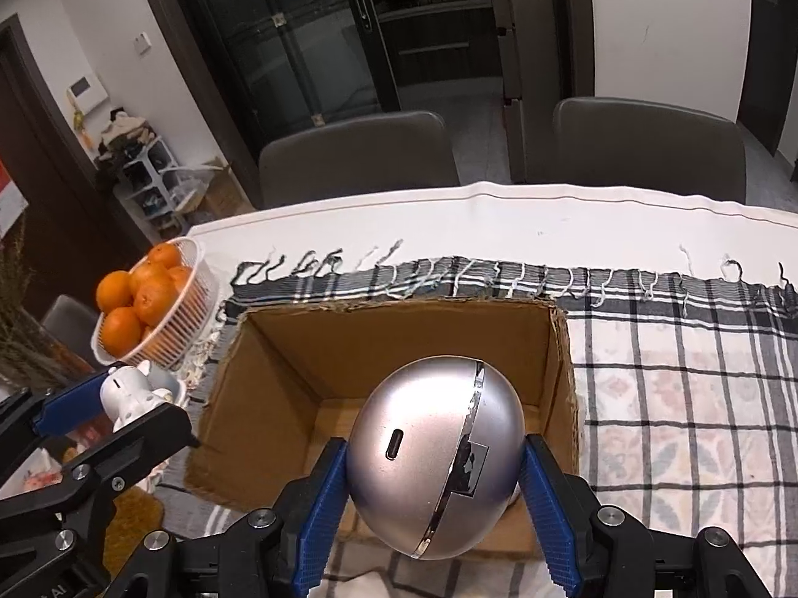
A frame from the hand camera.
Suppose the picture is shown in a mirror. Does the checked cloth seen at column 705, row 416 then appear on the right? no
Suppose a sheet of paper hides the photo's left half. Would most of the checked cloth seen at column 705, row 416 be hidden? no
